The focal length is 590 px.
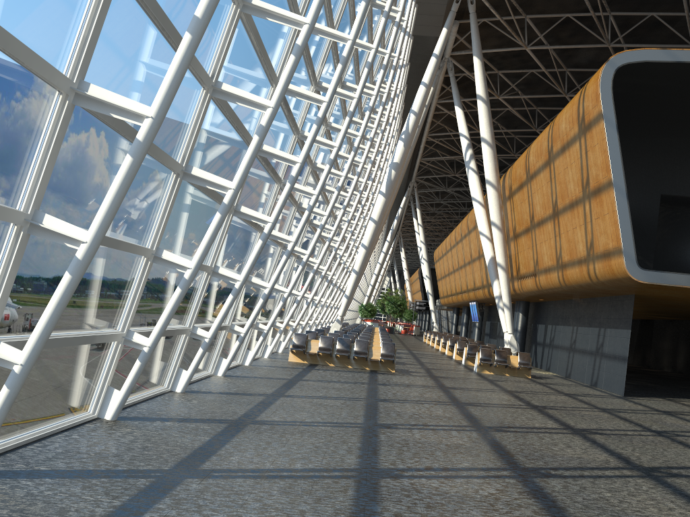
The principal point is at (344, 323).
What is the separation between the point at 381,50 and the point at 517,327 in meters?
16.8

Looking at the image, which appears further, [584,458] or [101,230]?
[584,458]

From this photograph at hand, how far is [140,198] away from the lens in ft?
22.3

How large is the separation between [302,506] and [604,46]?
30924 millimetres

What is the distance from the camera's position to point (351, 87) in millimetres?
15406

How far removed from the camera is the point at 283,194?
10.1 m

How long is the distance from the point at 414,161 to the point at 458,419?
135 feet

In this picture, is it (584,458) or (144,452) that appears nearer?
(144,452)

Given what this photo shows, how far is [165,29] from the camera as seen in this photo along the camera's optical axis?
5843 mm

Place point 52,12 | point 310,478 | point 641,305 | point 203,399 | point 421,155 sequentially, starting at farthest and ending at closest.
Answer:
1. point 421,155
2. point 641,305
3. point 203,399
4. point 310,478
5. point 52,12

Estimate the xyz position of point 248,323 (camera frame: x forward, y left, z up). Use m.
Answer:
(12.89, 2.08, -0.01)

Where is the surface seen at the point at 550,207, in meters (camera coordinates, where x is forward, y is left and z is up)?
(18.77, -6.48, 3.65)

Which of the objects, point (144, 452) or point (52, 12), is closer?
point (52, 12)

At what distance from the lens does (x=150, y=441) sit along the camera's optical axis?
22.0 feet

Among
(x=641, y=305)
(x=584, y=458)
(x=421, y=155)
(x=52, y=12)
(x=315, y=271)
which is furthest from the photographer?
(x=421, y=155)

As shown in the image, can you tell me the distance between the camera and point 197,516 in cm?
455

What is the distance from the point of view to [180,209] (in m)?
8.06

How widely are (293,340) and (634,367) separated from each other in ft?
91.9

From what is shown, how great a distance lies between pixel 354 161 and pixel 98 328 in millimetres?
12691

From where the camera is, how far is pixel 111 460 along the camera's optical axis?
19.1ft

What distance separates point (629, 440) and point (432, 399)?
3.96 meters

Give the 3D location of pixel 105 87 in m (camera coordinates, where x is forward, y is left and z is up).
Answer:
(5.34, 2.15, 2.12)

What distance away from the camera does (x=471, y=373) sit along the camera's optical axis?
2041 cm
